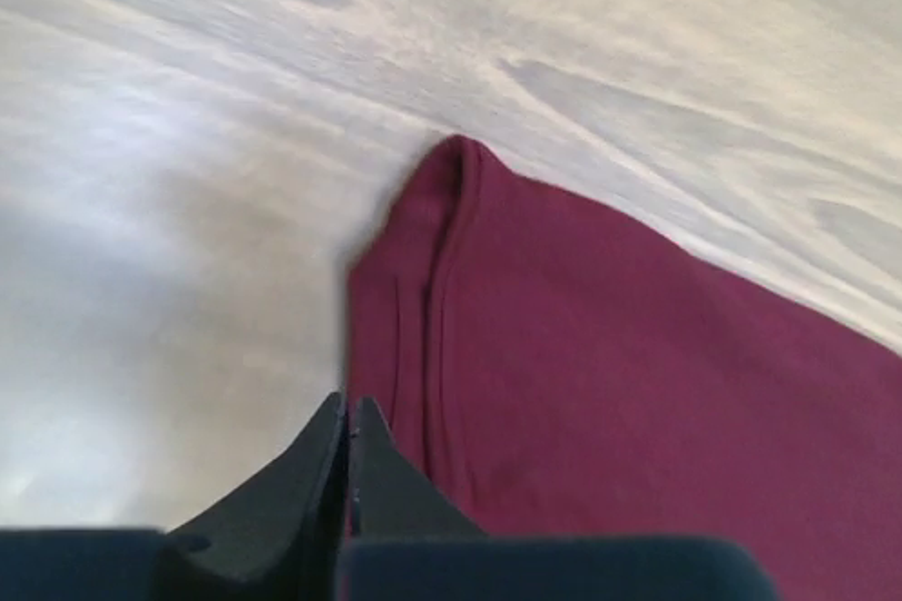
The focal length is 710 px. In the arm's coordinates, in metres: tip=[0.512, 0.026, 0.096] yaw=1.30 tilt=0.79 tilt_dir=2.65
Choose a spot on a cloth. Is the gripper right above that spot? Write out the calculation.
Cloth: at (610, 403)
Where the gripper would land: (307, 361)
Gap right in the image ≈ 0.099 m
Gap up in the image ≈ -0.016 m
Image right, in the arm's axes = (cos(yaw), sin(yaw)) = (cos(1.30), sin(1.30)) = (0.267, 0.964)
Image up, in the arm's axes = (-sin(yaw), cos(yaw)) = (-0.964, 0.267)
Move = gap right × image right + gap up × image up = 0.099 × (0.267, 0.964) + (-0.016) × (-0.964, 0.267) = (0.042, 0.091) m
New position = tip + move = (0.512, 0.026) + (0.042, 0.091) = (0.554, 0.117) m
Distance to move = √(0.042² + 0.091²) = 0.100 m
Lined up (within 0.02 m)? 0.100 ≥ 0.02, so no
